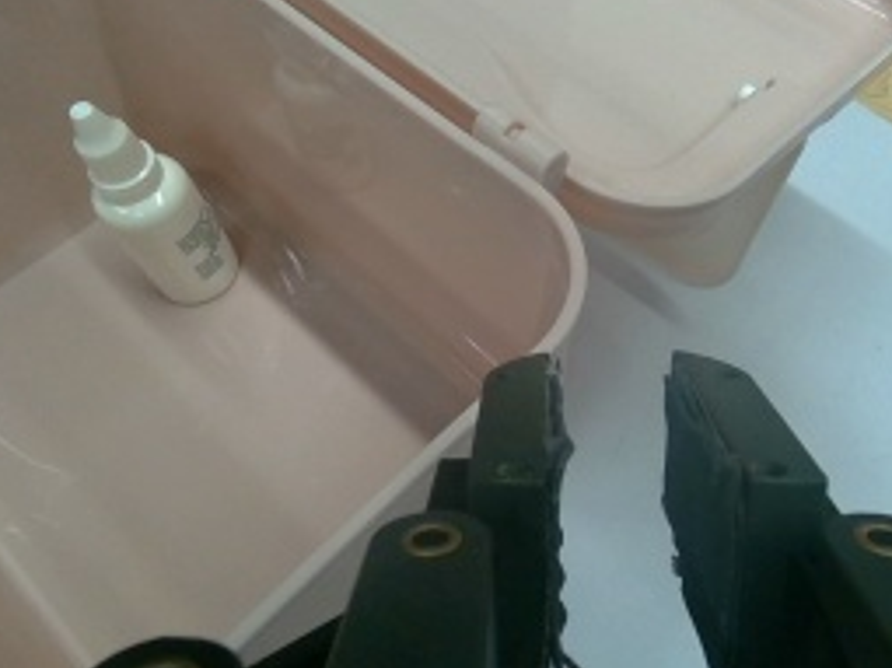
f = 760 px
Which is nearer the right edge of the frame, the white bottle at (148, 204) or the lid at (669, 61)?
the lid

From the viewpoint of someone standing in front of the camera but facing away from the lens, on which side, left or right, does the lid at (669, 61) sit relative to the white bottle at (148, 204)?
right

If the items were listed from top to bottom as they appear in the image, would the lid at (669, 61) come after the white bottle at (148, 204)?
no

